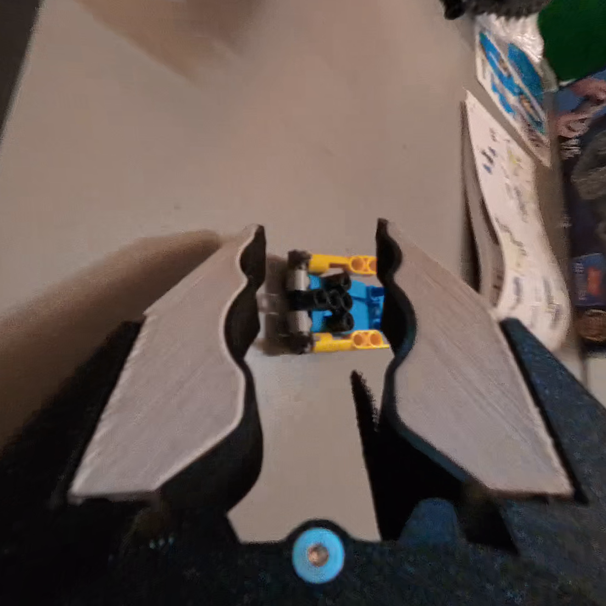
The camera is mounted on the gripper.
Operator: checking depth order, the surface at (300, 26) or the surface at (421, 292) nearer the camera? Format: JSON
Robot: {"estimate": "surface at (421, 292)"}
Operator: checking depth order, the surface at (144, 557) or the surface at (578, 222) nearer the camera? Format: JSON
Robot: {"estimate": "surface at (144, 557)"}
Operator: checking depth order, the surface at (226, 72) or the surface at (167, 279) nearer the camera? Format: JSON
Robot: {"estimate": "surface at (167, 279)"}
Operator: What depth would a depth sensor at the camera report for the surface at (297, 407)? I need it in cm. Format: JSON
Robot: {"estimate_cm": 17.5}
